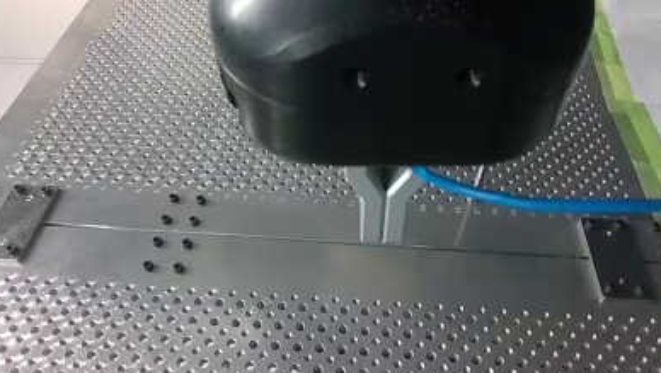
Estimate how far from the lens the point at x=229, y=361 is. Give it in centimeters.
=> 45.6 cm
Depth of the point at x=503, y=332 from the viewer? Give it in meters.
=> 0.471 m
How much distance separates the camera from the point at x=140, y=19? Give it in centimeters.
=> 83.2 cm
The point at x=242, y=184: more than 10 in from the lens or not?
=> yes
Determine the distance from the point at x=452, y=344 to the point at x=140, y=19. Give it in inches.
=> 26.9 in
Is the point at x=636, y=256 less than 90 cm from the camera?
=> yes
